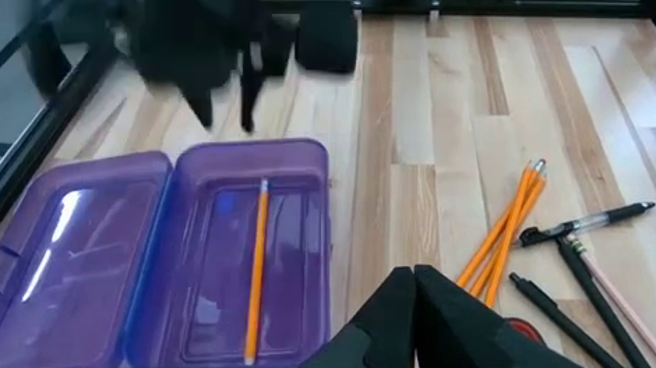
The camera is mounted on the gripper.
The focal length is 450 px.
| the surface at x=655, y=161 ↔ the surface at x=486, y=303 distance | 0.256m |
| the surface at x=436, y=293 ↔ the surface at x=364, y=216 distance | 0.326m |
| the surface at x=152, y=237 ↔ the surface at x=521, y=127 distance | 0.378m |
